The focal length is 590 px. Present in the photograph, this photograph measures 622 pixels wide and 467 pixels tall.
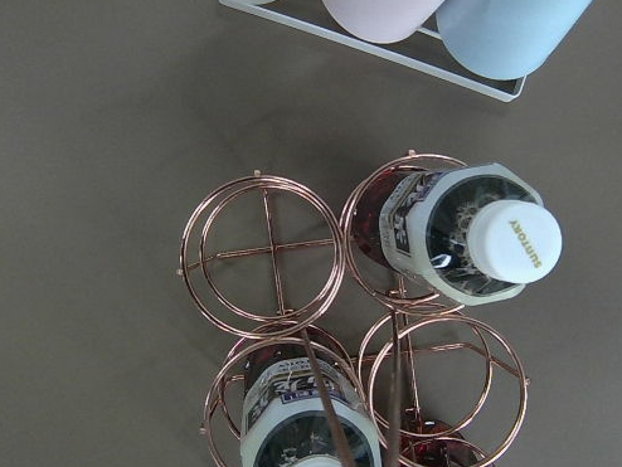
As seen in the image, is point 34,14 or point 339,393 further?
point 34,14

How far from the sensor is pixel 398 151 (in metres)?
0.428

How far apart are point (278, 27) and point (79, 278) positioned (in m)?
0.228

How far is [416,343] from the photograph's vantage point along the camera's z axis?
429 millimetres

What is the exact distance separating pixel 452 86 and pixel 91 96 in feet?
0.850

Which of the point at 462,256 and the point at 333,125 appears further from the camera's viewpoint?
the point at 333,125

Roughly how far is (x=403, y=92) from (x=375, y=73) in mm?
24

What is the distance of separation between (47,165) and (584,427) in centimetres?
43.7

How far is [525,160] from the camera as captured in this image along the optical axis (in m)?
0.433

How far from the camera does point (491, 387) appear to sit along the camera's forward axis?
43.1cm

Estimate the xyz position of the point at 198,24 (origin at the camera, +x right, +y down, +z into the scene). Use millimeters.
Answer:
(-80, -149, 421)

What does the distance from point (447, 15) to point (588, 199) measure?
189mm

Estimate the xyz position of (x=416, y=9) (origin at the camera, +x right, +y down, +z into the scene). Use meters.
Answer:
(0.057, -0.121, 0.316)

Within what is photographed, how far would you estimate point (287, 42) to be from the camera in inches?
16.70

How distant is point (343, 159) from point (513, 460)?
25.8 centimetres

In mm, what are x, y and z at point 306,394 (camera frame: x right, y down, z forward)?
(-2, 78, 284)

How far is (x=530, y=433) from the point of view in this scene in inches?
17.03

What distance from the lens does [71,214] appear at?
16.42 inches

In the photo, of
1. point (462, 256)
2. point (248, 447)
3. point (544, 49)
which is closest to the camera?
point (462, 256)

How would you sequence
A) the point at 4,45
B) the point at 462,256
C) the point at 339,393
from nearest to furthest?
the point at 462,256 → the point at 339,393 → the point at 4,45

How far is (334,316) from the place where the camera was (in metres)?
0.426

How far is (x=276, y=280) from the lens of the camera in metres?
0.422

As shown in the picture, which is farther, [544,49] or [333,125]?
[333,125]
